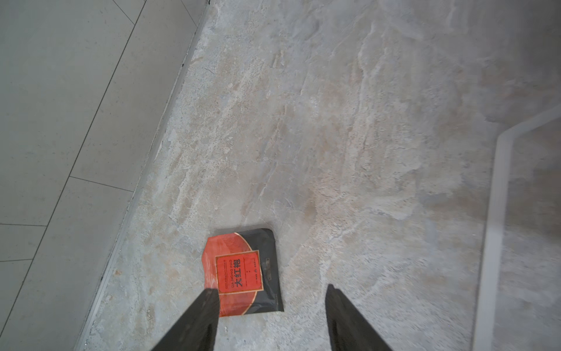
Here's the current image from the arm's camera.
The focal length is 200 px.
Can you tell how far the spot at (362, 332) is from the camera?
6.4 centimetres.
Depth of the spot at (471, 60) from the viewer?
20.2 centimetres.
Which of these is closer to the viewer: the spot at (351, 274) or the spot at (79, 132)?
The spot at (351, 274).
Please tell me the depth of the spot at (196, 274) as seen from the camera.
22.1 centimetres.
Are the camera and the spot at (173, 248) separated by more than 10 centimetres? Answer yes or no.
Yes.
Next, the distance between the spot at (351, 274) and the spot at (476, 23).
28.0 centimetres.
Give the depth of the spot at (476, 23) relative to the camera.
20.9 centimetres.
